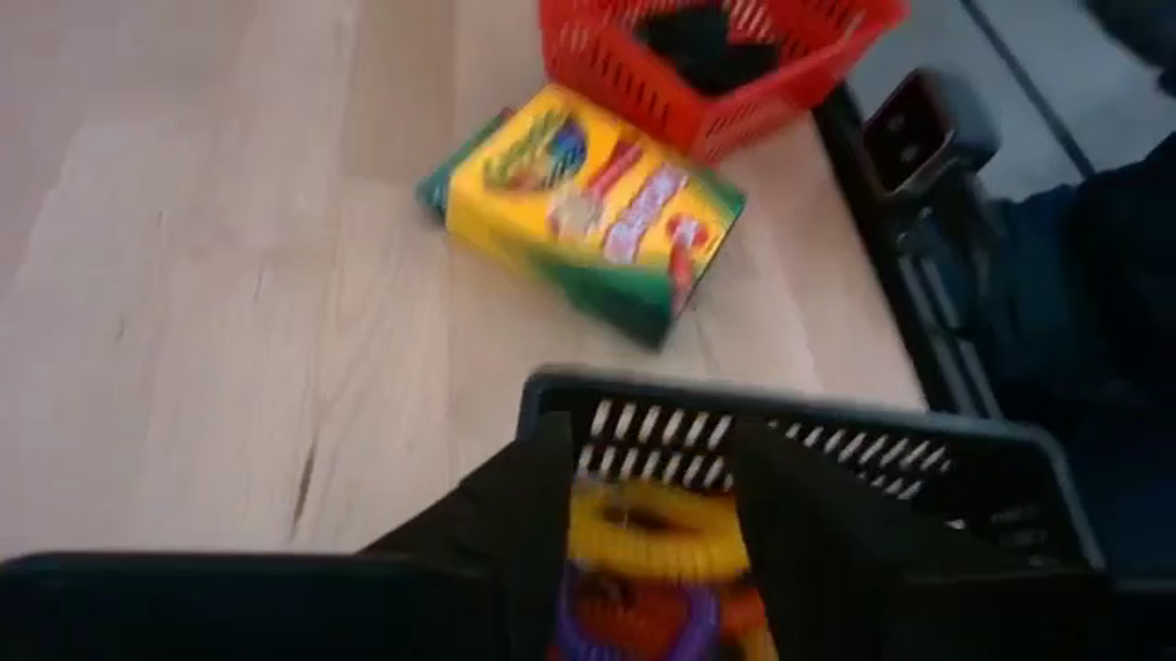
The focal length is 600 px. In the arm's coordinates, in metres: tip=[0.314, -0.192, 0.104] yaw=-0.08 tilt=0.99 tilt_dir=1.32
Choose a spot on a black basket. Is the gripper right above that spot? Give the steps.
Black basket: at (956, 467)
Spot straight below the gripper: (579, 537)
Gap right in the picture ≈ 0.118 m
Gap up in the picture ≈ 0.027 m
Picture right, in the arm's axes = (cos(yaw), sin(yaw)) = (cos(-0.08), sin(-0.08)) = (0.997, -0.080)
Picture up, in the arm's axes = (-sin(yaw), cos(yaw)) = (0.080, 0.997)
Move = gap right × picture right + gap up × picture up = 0.118 × (0.997, -0.080) + 0.027 × (0.080, 0.997) = (0.120, 0.017) m
New position = tip + move = (0.314, -0.192) + (0.120, 0.017) = (0.434, -0.175) m
Length of the move = √(0.120² + 0.017²) = 0.121 m
Lined up (within 0.02 m)? 0.121 ≥ 0.02, so no
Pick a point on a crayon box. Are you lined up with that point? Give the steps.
Crayon box: at (583, 190)
Spot straight below the gripper: (579, 537)
Gap right in the picture ≈ 0.000 m
Gap up in the picture ≈ 0.130 m
Picture right, in the arm's axes = (cos(yaw), sin(yaw)) = (cos(-0.08), sin(-0.08)) = (0.997, -0.080)
Picture up, in the arm's axes = (-sin(yaw), cos(yaw)) = (0.080, 0.997)
Move = gap right × picture right + gap up × picture up = 0.000 × (0.997, -0.080) + 0.130 × (0.080, 0.997) = (0.010, 0.130) m
New position = tip + move = (0.314, -0.192) + (0.010, 0.130) = (0.324, -0.062) m
Length of the move = √(0.010² + 0.130²) = 0.130 m
Lined up (within 0.02 m)? 0.130 ≥ 0.02, so no
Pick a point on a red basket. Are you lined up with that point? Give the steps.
Red basket: at (717, 57)
Spot straight below the gripper: (579, 537)
Gap right in the picture ≈ 0.065 m
Gap up in the picture ≈ 0.234 m
Picture right, in the arm's axes = (cos(yaw), sin(yaw)) = (cos(-0.08), sin(-0.08)) = (0.997, -0.080)
Picture up, in the arm's axes = (-sin(yaw), cos(yaw)) = (0.080, 0.997)
Move = gap right × picture right + gap up × picture up = 0.065 × (0.997, -0.080) + 0.234 × (0.080, 0.997) = (0.084, 0.228) m
New position = tip + move = (0.314, -0.192) + (0.084, 0.228) = (0.398, 0.036) m
Length of the move = √(0.084² + 0.228²) = 0.243 m
Lined up (within 0.02 m)? 0.243 ≥ 0.02, so no
